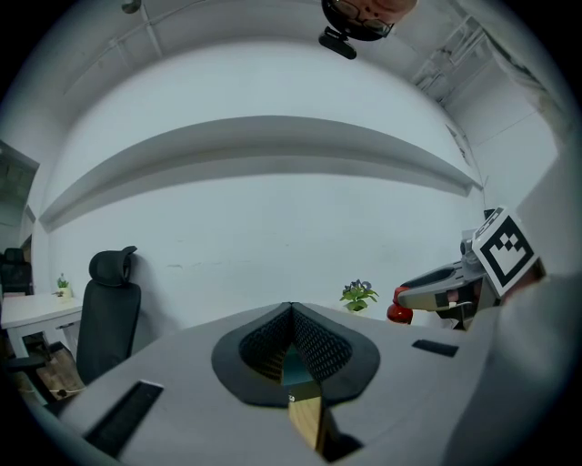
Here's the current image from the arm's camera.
The spot at pixel (276, 288) is at a depth of 49.7 centimeters.
Out of the spot at pixel (320, 288) and the spot at pixel (400, 217), the one further from the camera is the spot at pixel (400, 217).
The camera depth at the spot at pixel (224, 298) is 46.5 centimeters.
